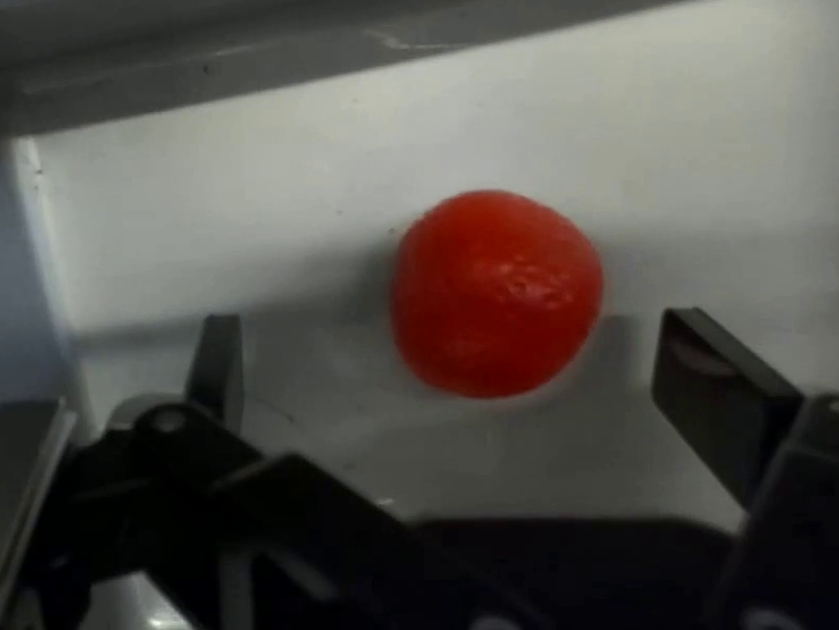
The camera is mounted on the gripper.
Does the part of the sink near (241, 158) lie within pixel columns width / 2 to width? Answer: No.
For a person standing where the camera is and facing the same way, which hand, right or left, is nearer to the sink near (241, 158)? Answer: Left.
